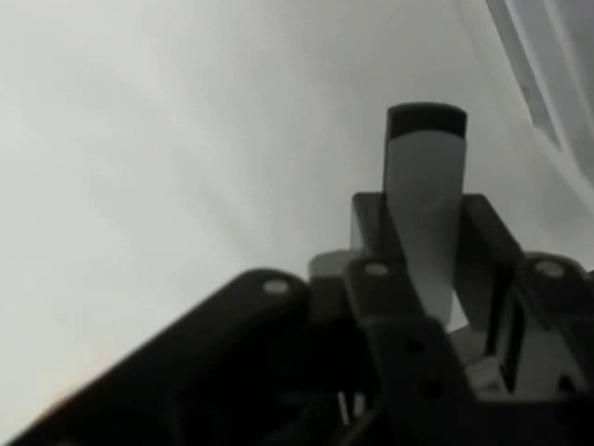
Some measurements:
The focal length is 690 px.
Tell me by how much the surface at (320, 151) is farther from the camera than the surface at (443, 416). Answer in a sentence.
The surface at (320, 151) is farther by 8.9 inches.
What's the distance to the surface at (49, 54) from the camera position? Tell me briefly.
Estimated at 11.4 inches.
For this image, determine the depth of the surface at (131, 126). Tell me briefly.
Close to 12.0 inches.
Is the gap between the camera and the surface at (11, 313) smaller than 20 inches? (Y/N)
Y.
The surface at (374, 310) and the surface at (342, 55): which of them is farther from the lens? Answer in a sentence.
The surface at (342, 55) is the farther one.
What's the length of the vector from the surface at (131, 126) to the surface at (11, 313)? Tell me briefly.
About 4.9 inches, straight-line.
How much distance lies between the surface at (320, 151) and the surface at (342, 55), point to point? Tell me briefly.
Approximately 1.7 inches.
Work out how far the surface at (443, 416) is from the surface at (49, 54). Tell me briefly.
About 10.2 inches.
